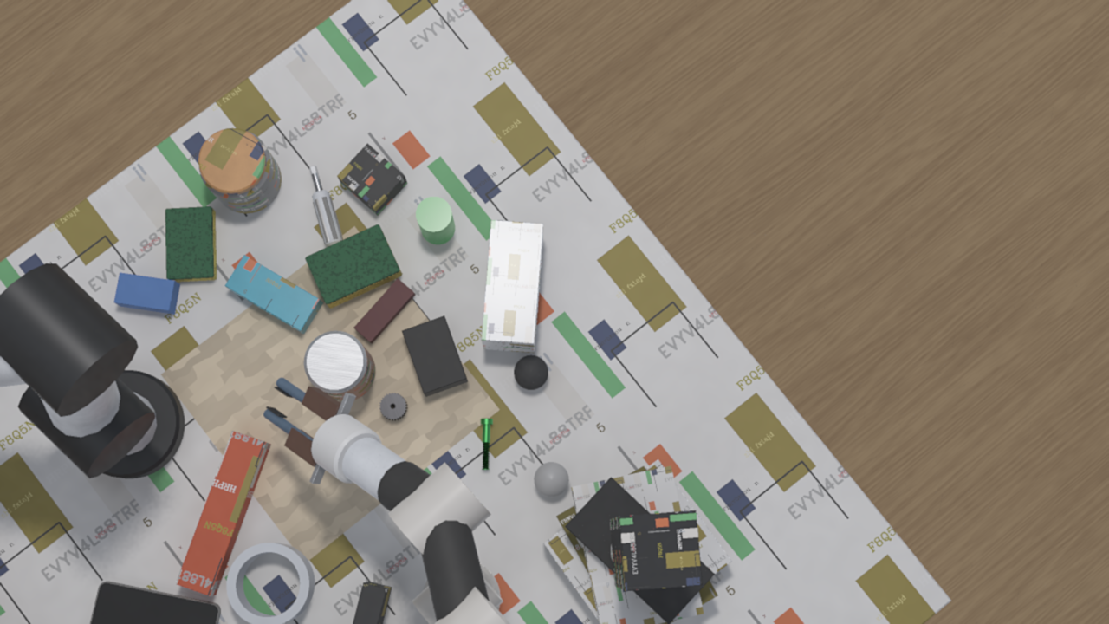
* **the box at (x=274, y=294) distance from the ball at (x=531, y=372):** 0.33 metres
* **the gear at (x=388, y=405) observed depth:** 1.93 metres
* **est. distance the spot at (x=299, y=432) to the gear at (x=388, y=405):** 0.19 metres
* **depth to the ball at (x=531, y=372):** 1.91 metres
